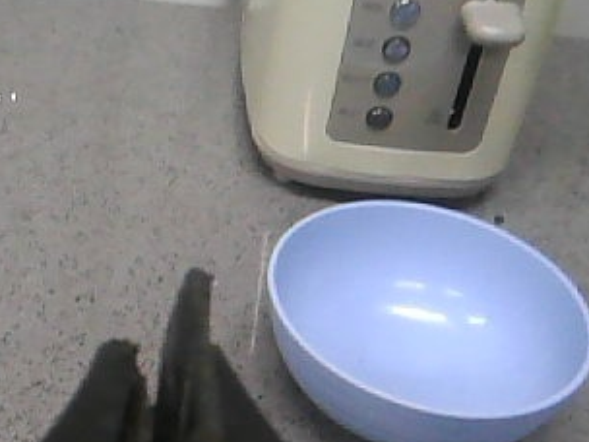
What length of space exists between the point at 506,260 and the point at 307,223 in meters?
0.09

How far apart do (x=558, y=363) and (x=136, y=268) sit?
0.657ft

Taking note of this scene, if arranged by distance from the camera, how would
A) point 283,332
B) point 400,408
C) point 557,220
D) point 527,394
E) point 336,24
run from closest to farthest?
1. point 400,408
2. point 283,332
3. point 527,394
4. point 336,24
5. point 557,220

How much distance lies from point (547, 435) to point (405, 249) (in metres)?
0.10

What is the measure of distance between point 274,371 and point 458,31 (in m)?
0.19

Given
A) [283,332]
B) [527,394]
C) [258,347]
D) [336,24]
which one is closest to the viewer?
[283,332]

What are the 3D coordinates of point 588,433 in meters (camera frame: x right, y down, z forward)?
(0.125, 0.092, 0.440)

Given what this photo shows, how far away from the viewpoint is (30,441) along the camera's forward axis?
0.38 m

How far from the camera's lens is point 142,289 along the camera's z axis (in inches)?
18.30

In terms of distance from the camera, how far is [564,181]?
0.61m

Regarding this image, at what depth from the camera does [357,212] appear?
453mm

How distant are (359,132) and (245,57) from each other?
0.424 feet

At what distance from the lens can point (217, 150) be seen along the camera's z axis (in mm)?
578

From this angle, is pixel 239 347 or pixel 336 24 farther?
pixel 336 24

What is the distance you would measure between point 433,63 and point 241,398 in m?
0.41

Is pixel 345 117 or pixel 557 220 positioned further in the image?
pixel 557 220

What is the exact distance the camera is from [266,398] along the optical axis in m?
0.42

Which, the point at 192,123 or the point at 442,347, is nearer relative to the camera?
the point at 442,347

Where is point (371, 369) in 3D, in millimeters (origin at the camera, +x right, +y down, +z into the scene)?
(34, 66, 440)

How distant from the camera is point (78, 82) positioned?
0.62 meters

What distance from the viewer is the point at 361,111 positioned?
20.01 inches

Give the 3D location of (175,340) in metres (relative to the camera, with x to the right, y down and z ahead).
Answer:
(-0.015, 0.015, 0.119)

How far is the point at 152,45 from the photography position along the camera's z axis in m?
0.68
